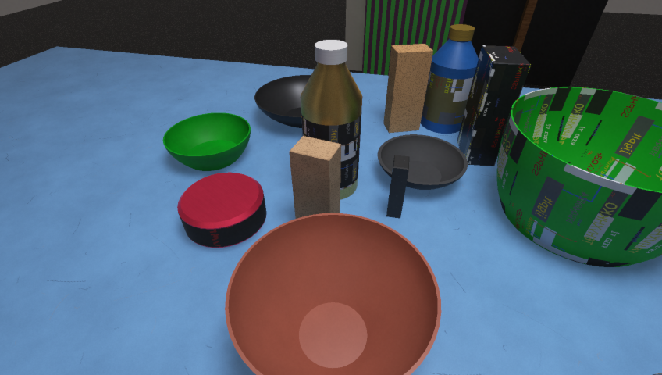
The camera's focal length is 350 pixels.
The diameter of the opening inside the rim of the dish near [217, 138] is 4 inches.
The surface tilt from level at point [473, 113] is 90 degrees.
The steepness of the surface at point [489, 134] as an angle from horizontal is 90 degrees.
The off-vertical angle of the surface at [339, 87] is 29 degrees.
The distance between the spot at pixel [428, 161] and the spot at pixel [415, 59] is 5 inches.
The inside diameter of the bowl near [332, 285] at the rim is 5 inches.
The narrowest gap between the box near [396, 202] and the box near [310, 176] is 2 inches.
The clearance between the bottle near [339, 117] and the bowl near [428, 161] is 1 inch.
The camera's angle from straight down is 51 degrees.
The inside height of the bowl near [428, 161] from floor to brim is 1 inch.
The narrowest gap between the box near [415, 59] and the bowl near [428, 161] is 2 inches.
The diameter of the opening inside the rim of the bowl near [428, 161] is 4 inches.
